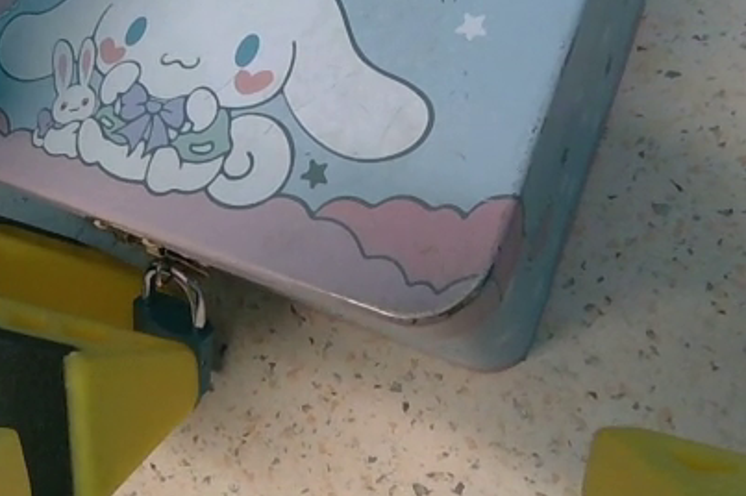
Lining the jaws up with the pale blue cartoon tin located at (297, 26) requires a translation of 0.1 cm left and 3.5 cm up.
The forward distance from the fingertips along the tool axis to the pale blue cartoon tin is 9.0 cm.
